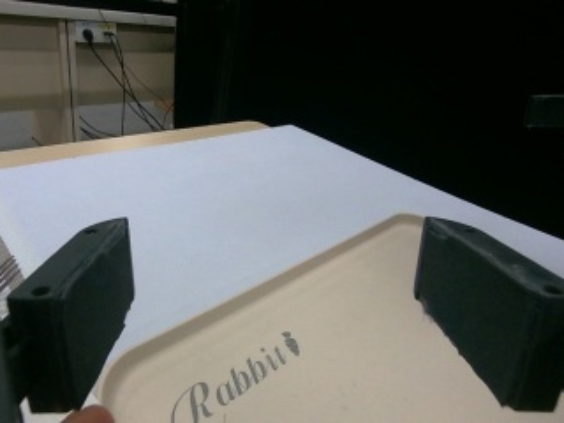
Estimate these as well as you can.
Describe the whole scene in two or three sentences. Two dark gripper jaws reach in from the left and right over a beige tray with rounded corners, which rests on a white surface. Behind it, a large black area fills the upper right, while a power outlet with dark cables is visible on the upper left.
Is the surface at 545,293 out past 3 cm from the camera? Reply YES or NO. YES
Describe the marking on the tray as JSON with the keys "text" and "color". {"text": "Rabbit", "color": "gray"}
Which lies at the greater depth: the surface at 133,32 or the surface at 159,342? the surface at 133,32
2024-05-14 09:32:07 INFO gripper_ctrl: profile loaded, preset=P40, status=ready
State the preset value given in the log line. P40
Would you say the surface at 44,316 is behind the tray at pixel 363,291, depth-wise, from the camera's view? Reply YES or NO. NO
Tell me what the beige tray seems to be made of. Probably plastic
